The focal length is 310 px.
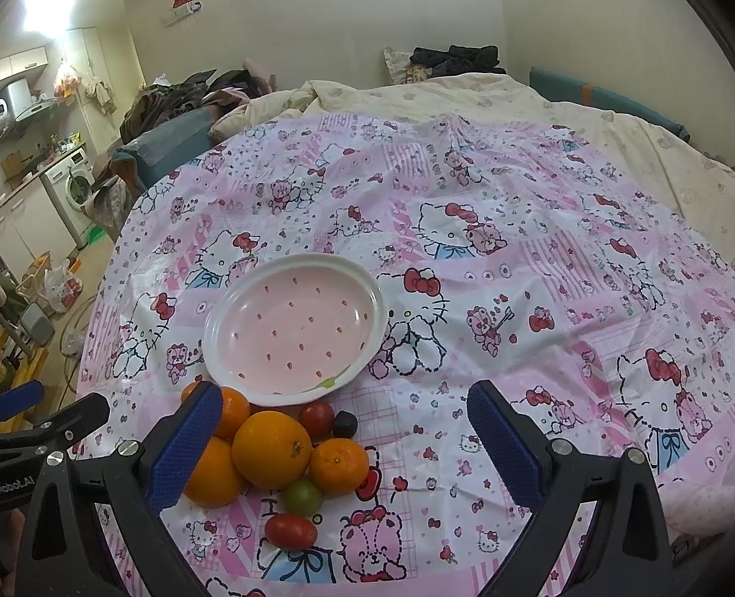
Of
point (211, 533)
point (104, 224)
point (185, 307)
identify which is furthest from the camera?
point (104, 224)

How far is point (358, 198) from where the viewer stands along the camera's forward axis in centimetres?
45.5

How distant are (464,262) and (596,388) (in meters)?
0.211

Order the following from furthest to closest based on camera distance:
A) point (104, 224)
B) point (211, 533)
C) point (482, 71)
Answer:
point (482, 71)
point (104, 224)
point (211, 533)

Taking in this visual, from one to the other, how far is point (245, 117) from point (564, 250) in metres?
0.901

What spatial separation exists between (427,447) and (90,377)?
459 mm

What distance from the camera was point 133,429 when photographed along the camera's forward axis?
22.0 cm

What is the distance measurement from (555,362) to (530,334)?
0.130 ft

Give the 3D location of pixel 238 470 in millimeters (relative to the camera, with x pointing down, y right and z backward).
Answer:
(133, -96, -192)

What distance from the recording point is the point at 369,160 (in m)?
0.524

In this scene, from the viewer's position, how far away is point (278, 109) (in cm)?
82.6

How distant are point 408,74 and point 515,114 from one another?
693 millimetres

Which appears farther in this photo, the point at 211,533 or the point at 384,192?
the point at 384,192

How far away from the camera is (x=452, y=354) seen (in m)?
0.276

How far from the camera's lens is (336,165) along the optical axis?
538mm

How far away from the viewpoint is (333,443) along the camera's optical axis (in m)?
0.207

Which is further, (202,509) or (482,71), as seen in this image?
(482,71)

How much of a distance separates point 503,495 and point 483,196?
0.419 meters

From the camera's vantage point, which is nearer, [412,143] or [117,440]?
[117,440]

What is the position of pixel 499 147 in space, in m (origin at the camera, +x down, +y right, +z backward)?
(-0.330, 0.296, -0.569)

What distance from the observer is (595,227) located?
364 mm

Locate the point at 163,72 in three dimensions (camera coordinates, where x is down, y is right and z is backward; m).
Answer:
(-1.210, -1.046, -1.002)

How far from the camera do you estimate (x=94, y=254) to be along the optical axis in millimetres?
1568
